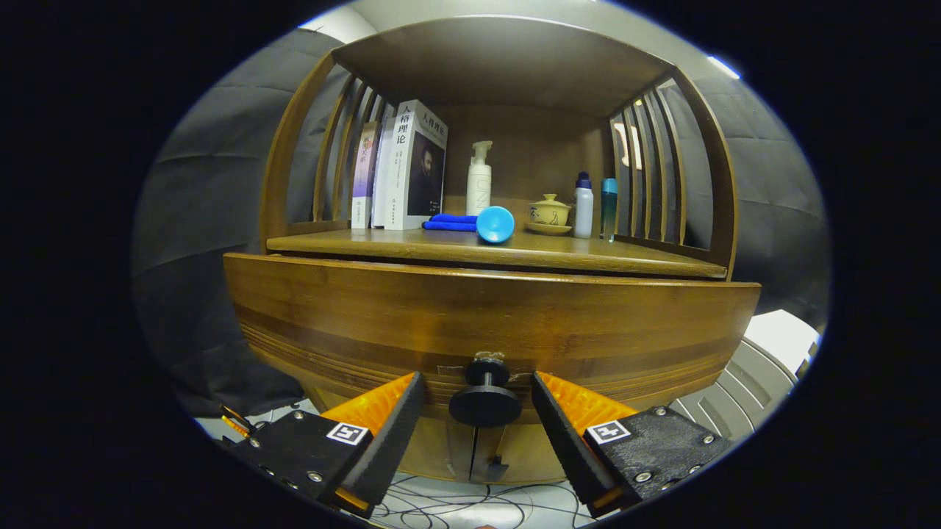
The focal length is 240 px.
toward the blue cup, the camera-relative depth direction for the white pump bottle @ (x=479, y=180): closer
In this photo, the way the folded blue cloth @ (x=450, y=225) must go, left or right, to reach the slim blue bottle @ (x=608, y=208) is right.
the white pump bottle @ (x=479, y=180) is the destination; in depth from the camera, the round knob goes farther
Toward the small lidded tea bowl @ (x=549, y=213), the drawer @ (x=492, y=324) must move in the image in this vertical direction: up.
